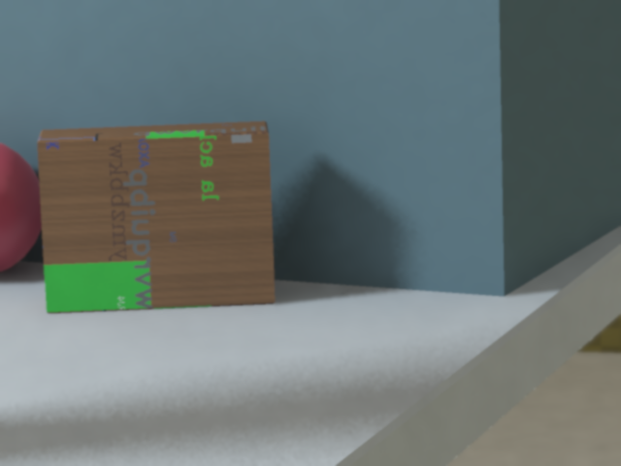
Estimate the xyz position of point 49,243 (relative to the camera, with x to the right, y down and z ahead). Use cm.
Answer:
(-10.0, 0.4, 96.7)

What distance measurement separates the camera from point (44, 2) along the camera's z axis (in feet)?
3.410

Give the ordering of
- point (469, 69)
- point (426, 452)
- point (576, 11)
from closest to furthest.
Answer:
point (426, 452) < point (469, 69) < point (576, 11)

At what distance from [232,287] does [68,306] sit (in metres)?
0.063

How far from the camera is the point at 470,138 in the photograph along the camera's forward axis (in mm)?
970

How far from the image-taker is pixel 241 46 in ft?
3.295

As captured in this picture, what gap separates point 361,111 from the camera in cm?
98.8

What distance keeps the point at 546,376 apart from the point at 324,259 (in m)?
0.104

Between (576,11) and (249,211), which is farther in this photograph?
(576,11)

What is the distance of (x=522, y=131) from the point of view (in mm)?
985

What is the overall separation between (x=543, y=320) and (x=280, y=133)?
0.132 metres

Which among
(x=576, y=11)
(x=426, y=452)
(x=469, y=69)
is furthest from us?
(x=576, y=11)

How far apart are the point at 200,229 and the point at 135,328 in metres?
0.049

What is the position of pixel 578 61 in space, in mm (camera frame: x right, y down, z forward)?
(110, -70, 1039)

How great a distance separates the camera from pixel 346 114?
0.990 meters

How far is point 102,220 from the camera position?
967 mm

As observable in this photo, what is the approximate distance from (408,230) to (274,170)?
6.1 centimetres

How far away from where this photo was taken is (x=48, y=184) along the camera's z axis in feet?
3.159

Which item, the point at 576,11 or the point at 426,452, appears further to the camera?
the point at 576,11

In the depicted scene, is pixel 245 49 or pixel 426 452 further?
pixel 245 49

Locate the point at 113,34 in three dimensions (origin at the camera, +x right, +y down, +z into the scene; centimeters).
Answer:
(-8.0, -8.0, 102.8)

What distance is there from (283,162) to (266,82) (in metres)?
0.033

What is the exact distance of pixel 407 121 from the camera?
980 mm
